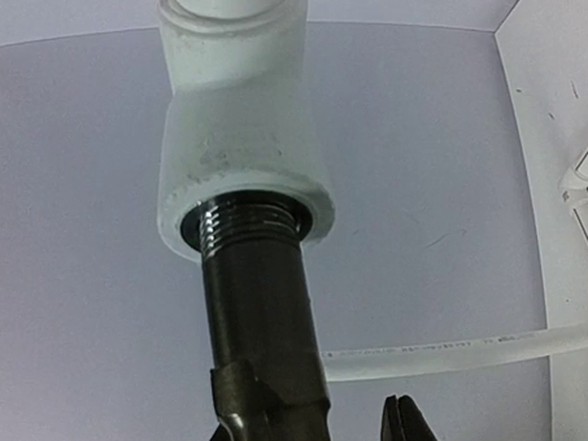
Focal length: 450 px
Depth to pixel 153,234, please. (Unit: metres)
0.583 m
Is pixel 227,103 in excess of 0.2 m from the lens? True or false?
false
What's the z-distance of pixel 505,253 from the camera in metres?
0.590 m
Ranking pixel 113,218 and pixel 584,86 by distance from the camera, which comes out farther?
pixel 113,218
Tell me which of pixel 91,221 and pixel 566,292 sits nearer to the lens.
pixel 566,292
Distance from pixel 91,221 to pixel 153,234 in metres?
0.096 m
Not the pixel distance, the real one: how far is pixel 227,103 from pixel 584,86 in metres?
0.513 m
